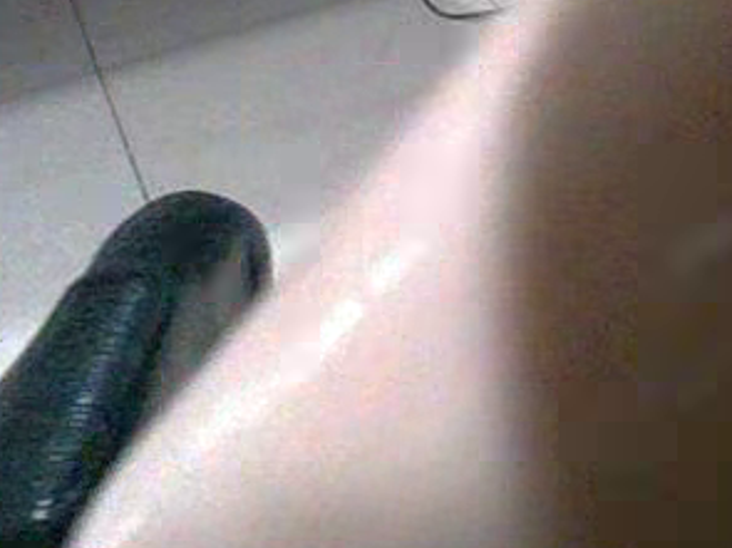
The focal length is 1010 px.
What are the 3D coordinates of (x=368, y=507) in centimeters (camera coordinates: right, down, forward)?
(0.0, 1.4, 6.4)

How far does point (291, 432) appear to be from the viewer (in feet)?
0.22

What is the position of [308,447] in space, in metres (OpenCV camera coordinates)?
(-0.003, 0.011, 0.066)

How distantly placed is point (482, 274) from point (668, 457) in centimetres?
1.5

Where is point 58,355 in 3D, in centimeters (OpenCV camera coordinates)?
(-2.1, 0.5, 7.2)

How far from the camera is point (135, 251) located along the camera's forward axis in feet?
0.27

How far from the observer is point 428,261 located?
6.4 centimetres

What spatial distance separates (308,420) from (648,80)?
0.03m

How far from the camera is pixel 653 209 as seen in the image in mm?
55

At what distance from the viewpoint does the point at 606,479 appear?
5.8 cm

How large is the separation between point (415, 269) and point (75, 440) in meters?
0.02

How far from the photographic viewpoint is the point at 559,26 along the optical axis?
60mm

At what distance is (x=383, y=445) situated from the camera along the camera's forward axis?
64mm

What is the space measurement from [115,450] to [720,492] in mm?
38

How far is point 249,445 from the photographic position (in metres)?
0.07

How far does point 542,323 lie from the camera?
5.9 centimetres
